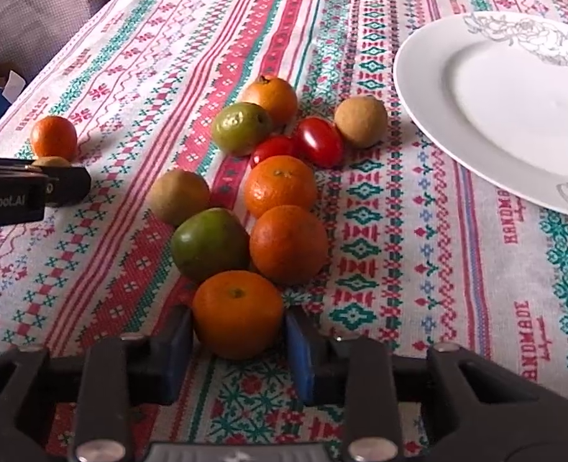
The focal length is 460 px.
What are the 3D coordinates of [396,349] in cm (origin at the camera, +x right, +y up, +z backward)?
(4.3, -4.5, -16.8)

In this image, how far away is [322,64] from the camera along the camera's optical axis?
0.999 ft

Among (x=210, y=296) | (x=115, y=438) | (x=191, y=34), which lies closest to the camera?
(x=115, y=438)

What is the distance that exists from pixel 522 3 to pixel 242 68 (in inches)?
10.49

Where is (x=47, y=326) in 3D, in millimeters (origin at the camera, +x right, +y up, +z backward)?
(-107, -45, -189)

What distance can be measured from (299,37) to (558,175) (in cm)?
21.4

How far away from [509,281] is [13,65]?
668 millimetres

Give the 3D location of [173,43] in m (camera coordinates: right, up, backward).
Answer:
(-0.091, 0.157, -0.358)

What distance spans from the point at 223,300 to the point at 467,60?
0.801 ft

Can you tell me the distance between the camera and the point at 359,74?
29.1 cm

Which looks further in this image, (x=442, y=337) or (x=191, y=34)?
(x=191, y=34)

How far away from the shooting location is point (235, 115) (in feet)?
0.77

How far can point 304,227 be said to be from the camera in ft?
0.60

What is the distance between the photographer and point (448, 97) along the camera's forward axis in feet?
0.84

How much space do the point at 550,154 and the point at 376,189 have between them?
4.05 inches

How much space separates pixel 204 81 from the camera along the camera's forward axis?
31.1 cm

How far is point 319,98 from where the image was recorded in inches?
11.06

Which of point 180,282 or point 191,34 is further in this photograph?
point 191,34

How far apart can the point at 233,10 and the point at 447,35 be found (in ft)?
0.64

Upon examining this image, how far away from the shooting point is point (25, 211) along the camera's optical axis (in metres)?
0.16

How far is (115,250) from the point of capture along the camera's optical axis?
0.22 metres

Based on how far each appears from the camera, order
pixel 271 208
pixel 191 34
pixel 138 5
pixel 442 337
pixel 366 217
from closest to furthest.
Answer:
1. pixel 442 337
2. pixel 271 208
3. pixel 366 217
4. pixel 191 34
5. pixel 138 5

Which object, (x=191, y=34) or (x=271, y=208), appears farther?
(x=191, y=34)
